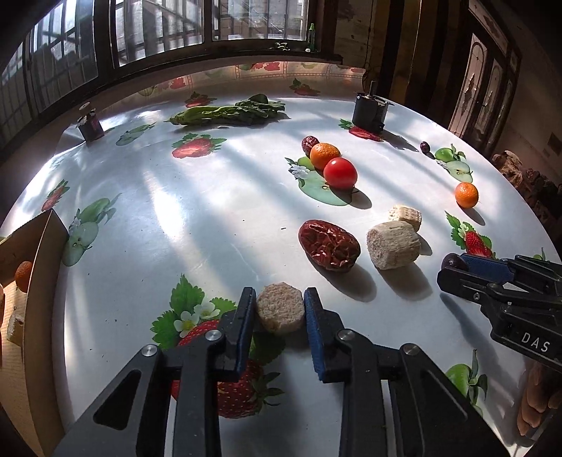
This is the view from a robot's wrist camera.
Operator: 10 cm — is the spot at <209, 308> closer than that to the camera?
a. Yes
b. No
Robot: b. No
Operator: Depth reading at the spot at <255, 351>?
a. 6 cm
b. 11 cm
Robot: b. 11 cm
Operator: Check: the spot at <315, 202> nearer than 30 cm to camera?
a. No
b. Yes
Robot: b. Yes
